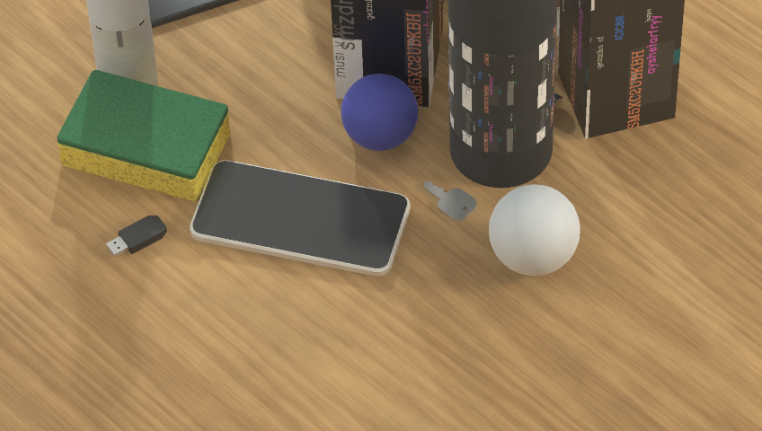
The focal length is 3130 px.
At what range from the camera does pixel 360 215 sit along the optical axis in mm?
2265

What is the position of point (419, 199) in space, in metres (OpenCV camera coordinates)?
(0.028, -0.011, 2.282)

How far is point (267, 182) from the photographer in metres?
2.28

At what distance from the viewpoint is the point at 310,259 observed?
7.361 ft

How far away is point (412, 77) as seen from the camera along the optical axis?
2.31m

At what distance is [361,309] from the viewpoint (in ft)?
7.30

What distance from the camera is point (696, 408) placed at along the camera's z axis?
2.17 meters

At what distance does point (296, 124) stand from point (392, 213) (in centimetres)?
11.6

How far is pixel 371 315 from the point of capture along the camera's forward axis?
2.22 meters

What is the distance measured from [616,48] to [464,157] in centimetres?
13.9

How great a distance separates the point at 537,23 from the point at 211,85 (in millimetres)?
310

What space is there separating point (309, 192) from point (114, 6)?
0.20 m

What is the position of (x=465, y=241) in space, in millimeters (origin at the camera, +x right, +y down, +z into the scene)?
(61, 18, 2258)

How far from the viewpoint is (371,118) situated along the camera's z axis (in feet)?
7.44
